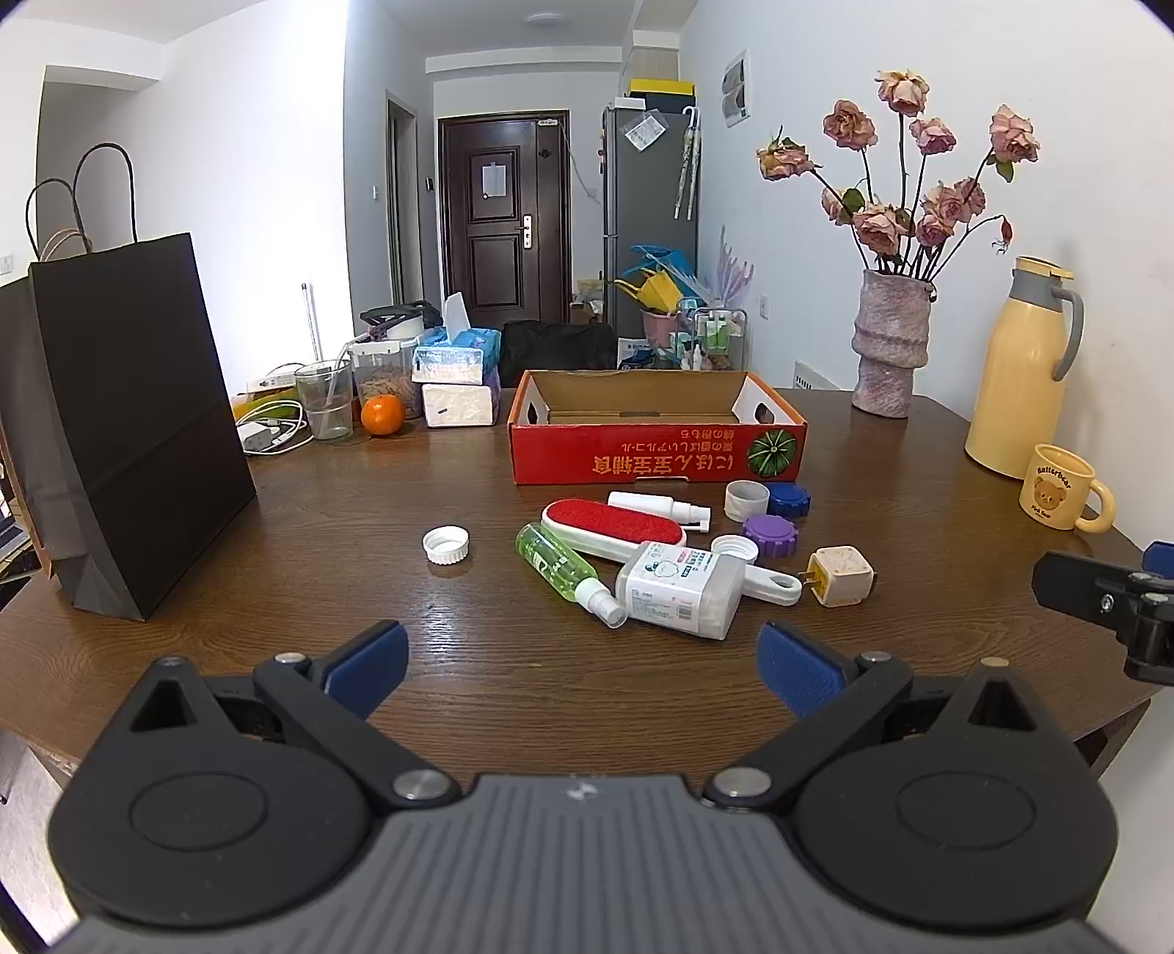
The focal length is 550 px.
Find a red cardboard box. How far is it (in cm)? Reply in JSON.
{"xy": [662, 425], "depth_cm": 57.0}
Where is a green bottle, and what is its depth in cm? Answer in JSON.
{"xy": [540, 548], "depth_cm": 44.3}
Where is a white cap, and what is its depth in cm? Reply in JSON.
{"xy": [593, 594], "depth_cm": 39.4}
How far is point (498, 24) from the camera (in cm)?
294.2
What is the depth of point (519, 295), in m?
4.808
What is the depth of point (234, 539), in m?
0.500
